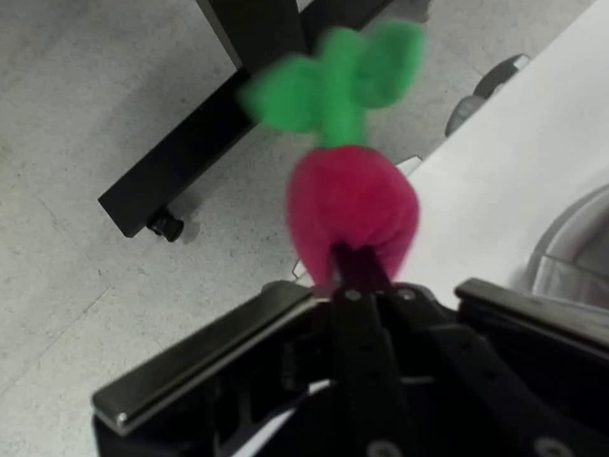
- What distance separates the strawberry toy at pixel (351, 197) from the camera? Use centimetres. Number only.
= 16.5
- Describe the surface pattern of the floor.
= The floor is pale grey with fine, darker speckles.
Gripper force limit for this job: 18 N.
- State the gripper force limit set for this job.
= The gripper force limit is 18 N.
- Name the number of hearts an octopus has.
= Three hearts
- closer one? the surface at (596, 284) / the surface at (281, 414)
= surface at (281, 414)
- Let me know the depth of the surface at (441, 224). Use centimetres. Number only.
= 22.1
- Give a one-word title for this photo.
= Grasped
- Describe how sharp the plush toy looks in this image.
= Blurry, especially the leaves
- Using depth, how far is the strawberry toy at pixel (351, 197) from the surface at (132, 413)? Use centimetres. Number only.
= 10.4
